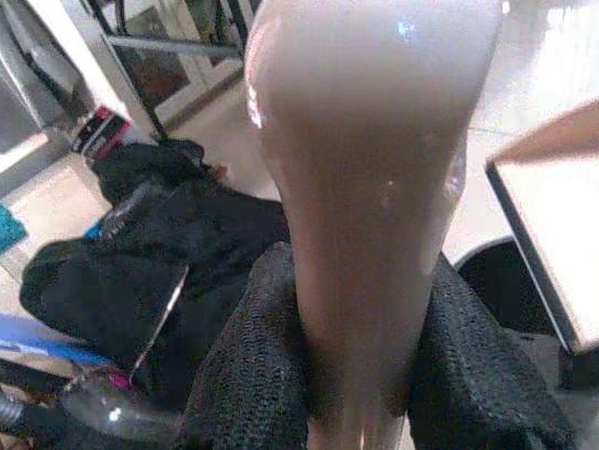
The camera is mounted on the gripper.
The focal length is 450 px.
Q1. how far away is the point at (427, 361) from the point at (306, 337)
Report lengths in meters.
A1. 0.019

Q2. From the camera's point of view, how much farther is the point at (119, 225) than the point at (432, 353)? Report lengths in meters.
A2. 0.855

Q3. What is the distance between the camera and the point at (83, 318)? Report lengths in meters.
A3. 0.669

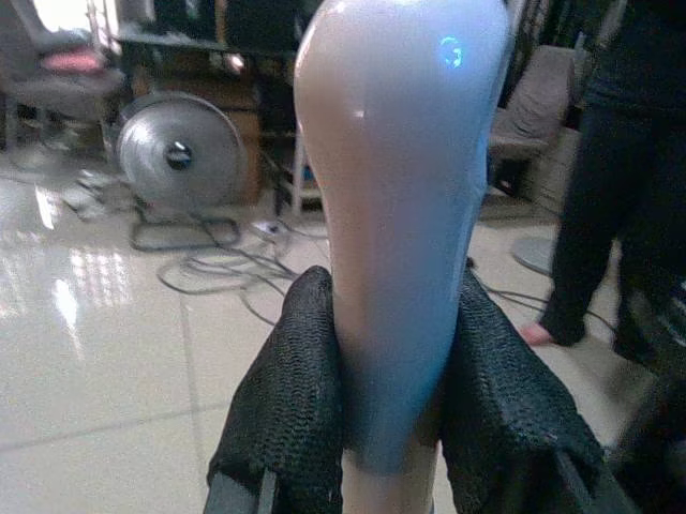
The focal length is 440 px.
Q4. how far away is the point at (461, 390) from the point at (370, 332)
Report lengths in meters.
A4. 0.018

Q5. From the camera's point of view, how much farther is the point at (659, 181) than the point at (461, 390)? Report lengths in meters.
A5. 0.844

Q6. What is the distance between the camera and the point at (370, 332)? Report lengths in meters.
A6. 0.064

